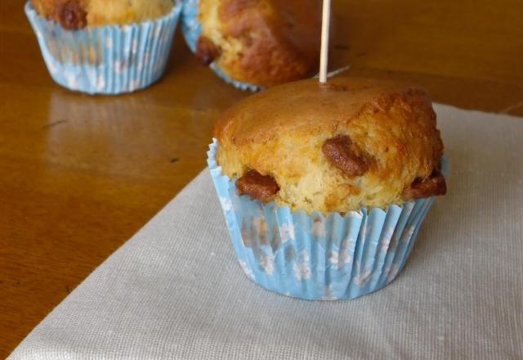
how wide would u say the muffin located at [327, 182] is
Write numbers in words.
Seven centimetres.
